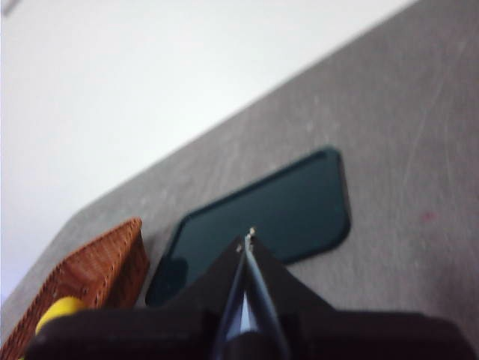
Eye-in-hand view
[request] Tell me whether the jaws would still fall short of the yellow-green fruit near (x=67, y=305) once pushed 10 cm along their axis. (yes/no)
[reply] yes
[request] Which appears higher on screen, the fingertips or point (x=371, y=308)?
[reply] the fingertips
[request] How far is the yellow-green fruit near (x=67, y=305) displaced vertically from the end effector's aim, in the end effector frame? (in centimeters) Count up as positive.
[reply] -19.3
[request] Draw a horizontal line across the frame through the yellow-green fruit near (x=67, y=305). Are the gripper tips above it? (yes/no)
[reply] yes
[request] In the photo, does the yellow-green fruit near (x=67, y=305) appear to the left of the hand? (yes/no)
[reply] yes
